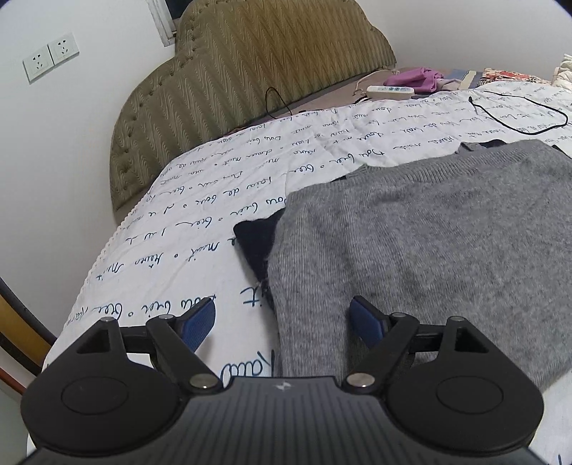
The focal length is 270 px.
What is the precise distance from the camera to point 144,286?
23.8 centimetres

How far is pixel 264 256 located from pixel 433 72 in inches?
40.70

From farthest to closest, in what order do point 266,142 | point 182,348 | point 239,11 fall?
point 239,11 > point 266,142 > point 182,348

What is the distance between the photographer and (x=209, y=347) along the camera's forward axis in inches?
6.77

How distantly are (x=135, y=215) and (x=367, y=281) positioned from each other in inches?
15.31

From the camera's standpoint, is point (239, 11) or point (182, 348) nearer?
point (182, 348)

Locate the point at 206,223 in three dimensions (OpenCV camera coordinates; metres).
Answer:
(-0.091, -0.018, 0.315)

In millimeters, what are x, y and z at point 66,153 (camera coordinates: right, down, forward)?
(-595, -231, 532)

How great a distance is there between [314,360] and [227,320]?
3.19 inches

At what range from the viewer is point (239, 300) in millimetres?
201

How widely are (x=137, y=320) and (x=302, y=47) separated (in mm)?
1214

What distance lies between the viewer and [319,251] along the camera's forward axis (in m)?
0.180

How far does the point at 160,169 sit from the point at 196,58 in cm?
38.2

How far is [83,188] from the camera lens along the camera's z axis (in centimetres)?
59.6

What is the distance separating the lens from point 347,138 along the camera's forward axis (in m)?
0.406

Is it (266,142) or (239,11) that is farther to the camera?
(239,11)

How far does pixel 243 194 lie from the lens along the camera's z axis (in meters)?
0.354

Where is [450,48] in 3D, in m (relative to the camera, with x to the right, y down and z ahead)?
(1.240, -1.394, 1.299)

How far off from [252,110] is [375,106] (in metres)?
0.519

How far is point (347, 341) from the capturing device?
13.9 centimetres

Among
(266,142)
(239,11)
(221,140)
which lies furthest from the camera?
(239,11)

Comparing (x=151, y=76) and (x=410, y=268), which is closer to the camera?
(x=410, y=268)

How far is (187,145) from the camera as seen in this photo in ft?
2.480
